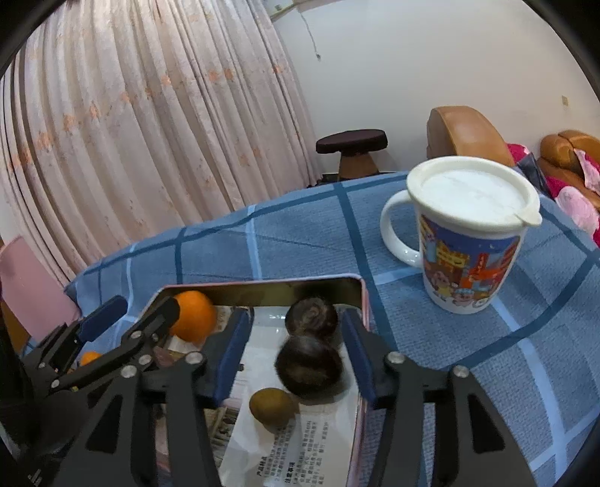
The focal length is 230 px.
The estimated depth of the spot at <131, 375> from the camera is 0.059 meters.
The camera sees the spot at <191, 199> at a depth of 1.273 meters.
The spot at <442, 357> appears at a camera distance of 0.124 meters.
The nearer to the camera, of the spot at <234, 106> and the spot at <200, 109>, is the spot at <200, 109>.
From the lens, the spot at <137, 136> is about 0.869 meters away.
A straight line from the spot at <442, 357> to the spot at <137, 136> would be 1.368 meters long.
